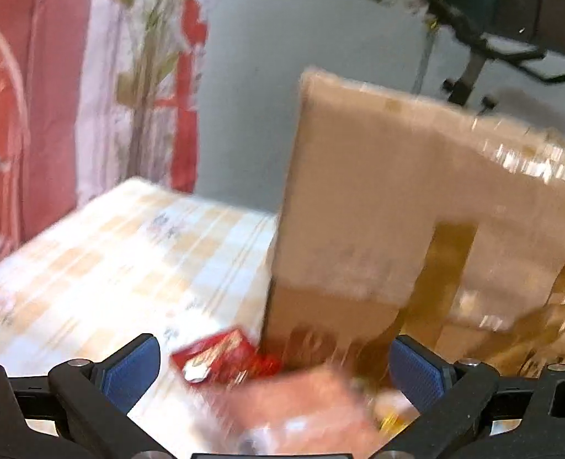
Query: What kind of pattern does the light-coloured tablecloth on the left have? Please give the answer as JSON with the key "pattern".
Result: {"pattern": "checked"}
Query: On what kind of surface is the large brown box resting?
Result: The box is resting on a table with a light-coloured covering.
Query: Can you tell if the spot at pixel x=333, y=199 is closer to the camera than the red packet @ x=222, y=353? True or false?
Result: true
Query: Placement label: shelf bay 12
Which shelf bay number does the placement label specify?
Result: The placement label specifies shelf bay 12.
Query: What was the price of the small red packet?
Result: The photo cannot show that.
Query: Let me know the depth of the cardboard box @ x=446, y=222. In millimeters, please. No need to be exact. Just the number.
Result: 247
